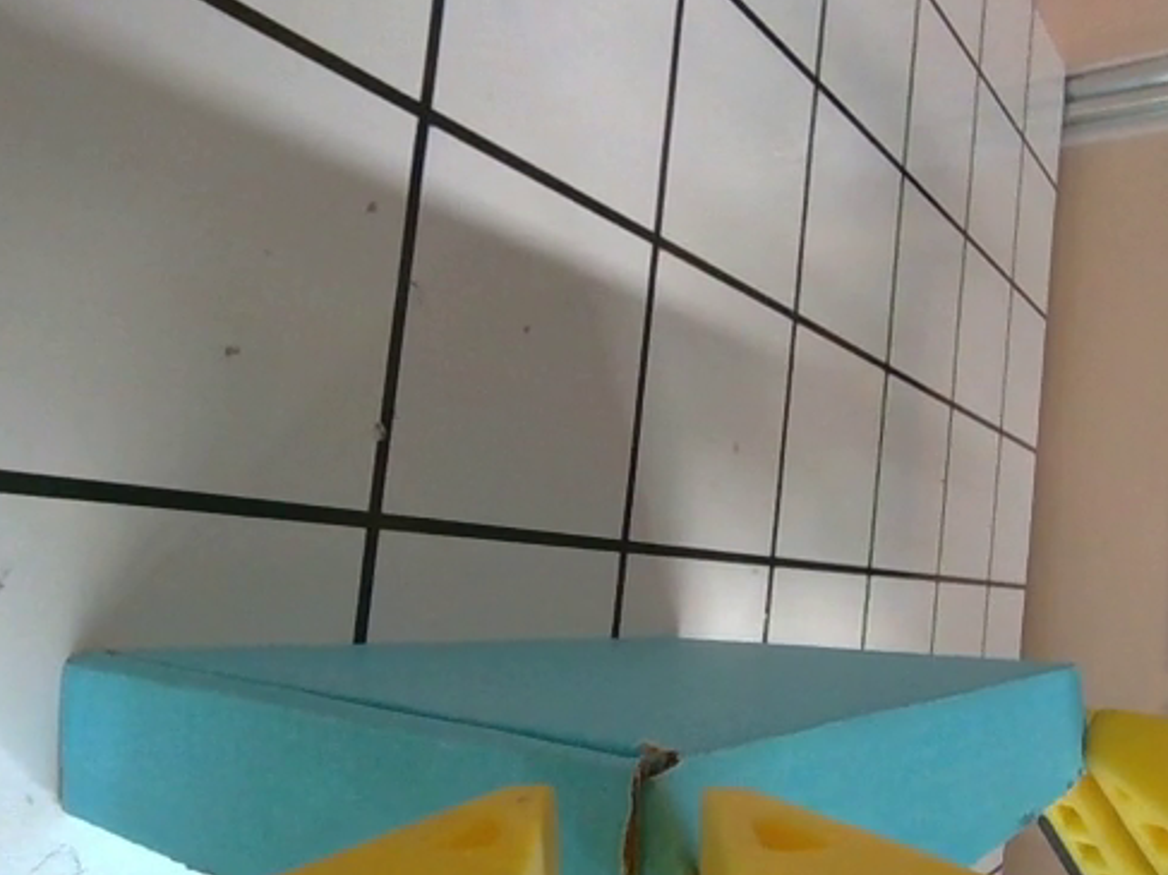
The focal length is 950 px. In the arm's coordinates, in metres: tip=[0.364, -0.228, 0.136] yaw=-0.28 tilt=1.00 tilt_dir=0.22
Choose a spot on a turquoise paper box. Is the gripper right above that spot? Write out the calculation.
Turquoise paper box: pixel (245, 765)
Spot straight below the gripper: (589, 820)
Error right in the image ≈ 0.004 m
Error up in the image ≈ -0.009 m, after correcting for the viewing angle (in raw pixels, the point is above the landing spot)
Image right, in the arm's axes = (cos(yaw), sin(yaw)) = (cos(-0.28), sin(-0.28)) = (0.961, -0.276)
Image up, in the arm's axes = (-sin(yaw), cos(yaw)) = (0.276, 0.961)
Move = error right · image right + error up · image up = 0.004 · (0.961, -0.276) + (-0.009) · (0.276, 0.961) = (0.001, -0.010) m
New position = tip + move = (0.364, -0.228) + (0.001, -0.010) = (0.365, -0.238) m
Distance to move = √(0.001² + (-0.010)²) = 0.010 m
Lined up (within 0.02 m)? 0.010 < 0.02, so yes
